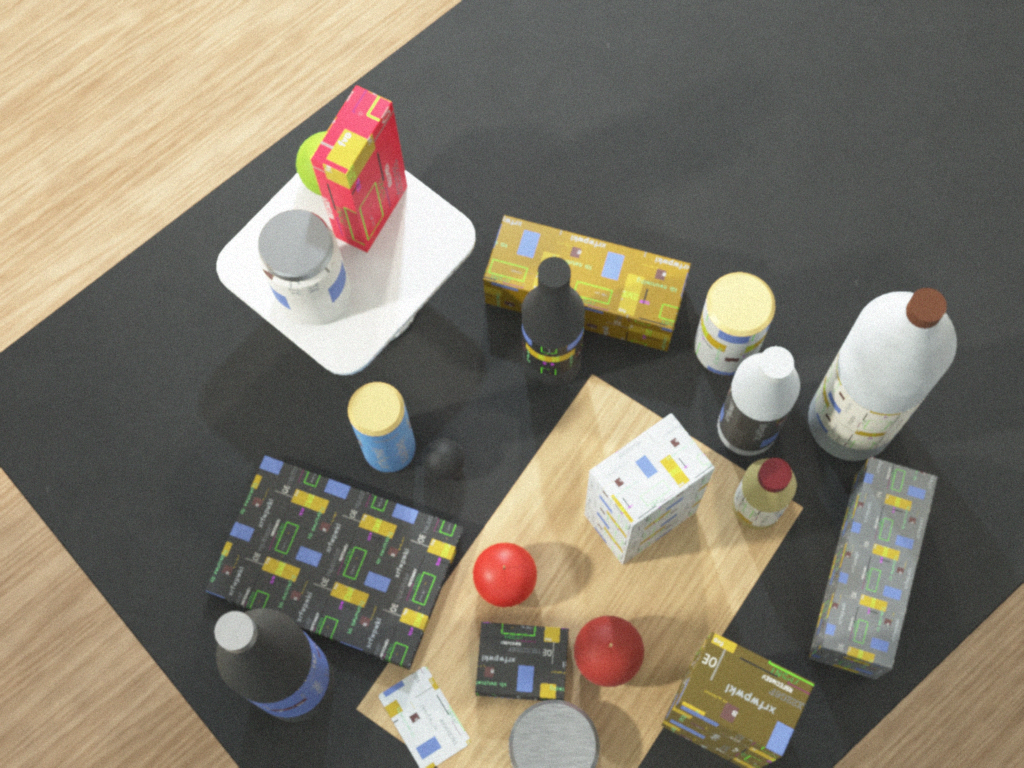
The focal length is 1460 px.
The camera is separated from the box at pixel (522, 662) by 1.4 m.
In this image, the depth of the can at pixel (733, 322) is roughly 1.4 m.
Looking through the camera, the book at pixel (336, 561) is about 1.4 m away.
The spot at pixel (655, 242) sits 1.6 m from the camera.
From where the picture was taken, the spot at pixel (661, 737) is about 1.4 m away.
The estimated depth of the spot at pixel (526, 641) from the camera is 1.4 m.
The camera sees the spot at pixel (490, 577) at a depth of 1.4 m.
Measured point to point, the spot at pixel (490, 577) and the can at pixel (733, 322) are 0.3 m apart.
